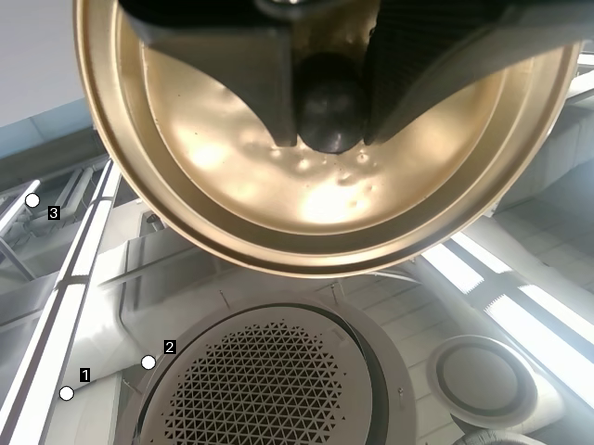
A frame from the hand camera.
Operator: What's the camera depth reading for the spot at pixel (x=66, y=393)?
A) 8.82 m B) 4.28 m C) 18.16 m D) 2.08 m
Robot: D) 2.08 m
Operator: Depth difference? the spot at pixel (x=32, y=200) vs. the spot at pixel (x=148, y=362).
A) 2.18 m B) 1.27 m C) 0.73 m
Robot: A) 2.18 m
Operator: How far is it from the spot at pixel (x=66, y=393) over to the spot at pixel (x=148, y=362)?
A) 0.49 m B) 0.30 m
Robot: A) 0.49 m
